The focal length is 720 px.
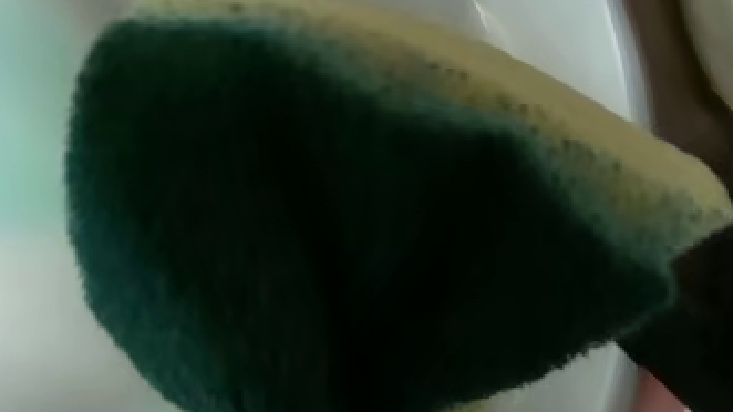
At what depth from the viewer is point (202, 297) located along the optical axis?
80mm

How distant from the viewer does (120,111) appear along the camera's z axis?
82mm

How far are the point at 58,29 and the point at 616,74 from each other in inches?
4.41

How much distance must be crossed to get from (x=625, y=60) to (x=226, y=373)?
115 mm

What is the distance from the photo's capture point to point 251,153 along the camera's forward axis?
0.079 m

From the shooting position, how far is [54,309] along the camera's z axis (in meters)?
0.101

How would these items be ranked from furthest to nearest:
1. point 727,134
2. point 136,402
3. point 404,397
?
point 727,134 → point 136,402 → point 404,397

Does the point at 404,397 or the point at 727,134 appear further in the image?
the point at 727,134

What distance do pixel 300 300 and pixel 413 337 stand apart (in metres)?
0.013

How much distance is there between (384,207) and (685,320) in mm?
83

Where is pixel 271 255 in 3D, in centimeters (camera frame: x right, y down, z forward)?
(-1.1, 0.5, 7.9)

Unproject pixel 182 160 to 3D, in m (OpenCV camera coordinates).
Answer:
(-0.021, -0.005, 0.081)

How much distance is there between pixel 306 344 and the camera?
0.255 feet

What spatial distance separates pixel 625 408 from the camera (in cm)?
18.4

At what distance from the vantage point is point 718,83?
0.173 metres

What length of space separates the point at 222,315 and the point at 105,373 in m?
0.039

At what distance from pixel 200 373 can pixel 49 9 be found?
52 mm

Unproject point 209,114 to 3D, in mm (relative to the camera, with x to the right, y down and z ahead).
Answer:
(-18, -10, 80)

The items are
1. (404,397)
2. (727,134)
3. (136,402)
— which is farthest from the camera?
(727,134)

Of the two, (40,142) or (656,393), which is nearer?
(40,142)

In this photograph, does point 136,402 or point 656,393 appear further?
point 656,393

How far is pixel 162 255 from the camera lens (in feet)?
0.265

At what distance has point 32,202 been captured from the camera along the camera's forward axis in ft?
0.316
